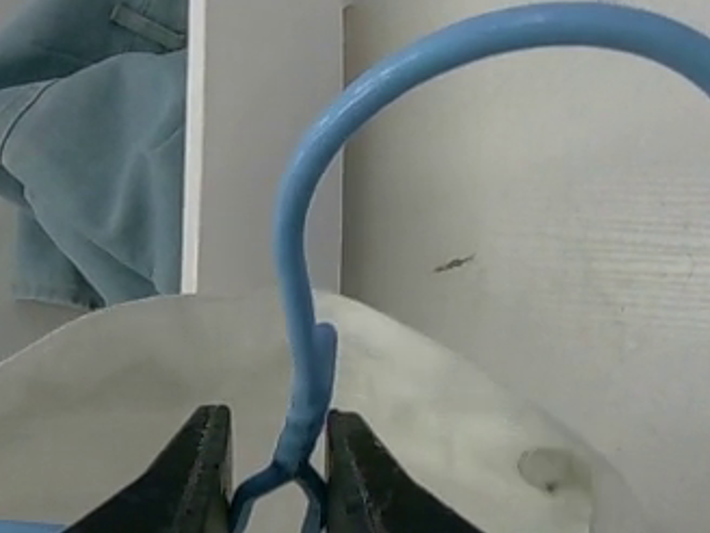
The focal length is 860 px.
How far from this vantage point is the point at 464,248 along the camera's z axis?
0.534 metres

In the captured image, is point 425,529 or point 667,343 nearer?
point 425,529

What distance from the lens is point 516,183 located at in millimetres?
517

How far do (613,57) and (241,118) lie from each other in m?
0.208

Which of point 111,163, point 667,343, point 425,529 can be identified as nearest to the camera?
point 425,529

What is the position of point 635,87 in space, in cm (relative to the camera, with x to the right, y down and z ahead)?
(15.1, -9.6, 47.9)

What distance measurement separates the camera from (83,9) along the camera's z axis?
0.563 meters

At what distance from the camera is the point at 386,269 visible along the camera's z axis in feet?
1.864

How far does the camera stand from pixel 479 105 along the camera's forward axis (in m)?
0.539

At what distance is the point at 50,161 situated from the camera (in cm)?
50.4

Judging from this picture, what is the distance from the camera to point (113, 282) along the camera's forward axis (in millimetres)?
526

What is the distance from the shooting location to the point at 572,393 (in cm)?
48.1

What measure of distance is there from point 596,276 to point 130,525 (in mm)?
422

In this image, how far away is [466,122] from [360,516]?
18.49 inches

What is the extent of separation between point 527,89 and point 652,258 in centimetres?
12.8

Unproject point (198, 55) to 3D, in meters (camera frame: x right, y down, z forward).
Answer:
(-0.083, -0.111, 0.449)

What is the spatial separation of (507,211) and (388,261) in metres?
0.089

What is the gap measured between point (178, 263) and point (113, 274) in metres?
0.064

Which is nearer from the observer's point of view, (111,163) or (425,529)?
(425,529)

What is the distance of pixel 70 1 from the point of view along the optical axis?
557 mm

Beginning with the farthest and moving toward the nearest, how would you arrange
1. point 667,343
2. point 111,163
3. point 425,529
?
point 111,163 > point 667,343 > point 425,529

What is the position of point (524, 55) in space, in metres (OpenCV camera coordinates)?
(0.100, -0.125, 0.522)
